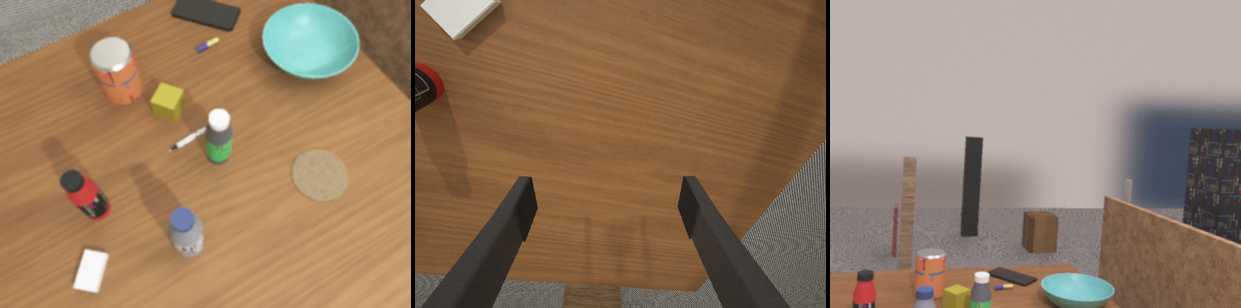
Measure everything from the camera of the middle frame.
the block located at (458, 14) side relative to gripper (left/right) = Left
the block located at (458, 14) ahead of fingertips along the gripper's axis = 6.5 inches
